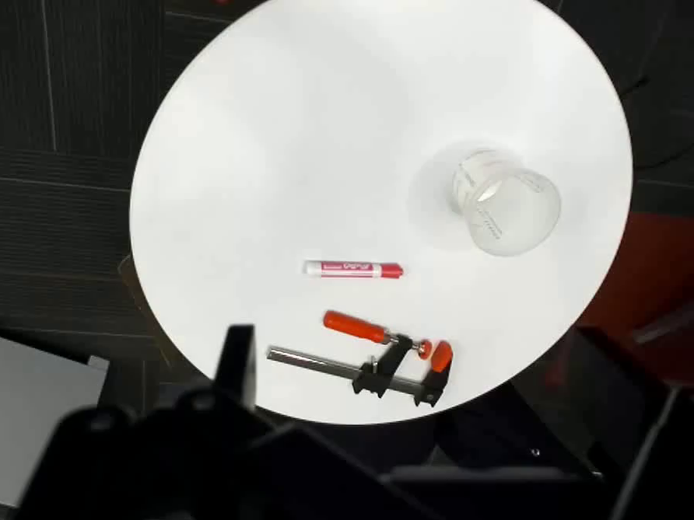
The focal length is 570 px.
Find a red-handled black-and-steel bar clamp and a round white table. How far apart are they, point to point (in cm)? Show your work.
Red-handled black-and-steel bar clamp: pixel (374, 378), depth ≈ 79.2 cm
Round white table: pixel (281, 140), depth ≈ 62.4 cm
Offset across the image ≈ 31.6 cm
Depth offset = 79.2 − 62.4 = 16.8 cm
Straight-line distance = √(offset across the image² + depth offset²) = √(31.6² + 16.8²) = 35.8 cm
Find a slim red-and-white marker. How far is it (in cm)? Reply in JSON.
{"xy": [352, 270], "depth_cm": 71.5}
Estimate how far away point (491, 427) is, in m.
0.996
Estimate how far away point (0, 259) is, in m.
1.405
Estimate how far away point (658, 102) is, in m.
1.418
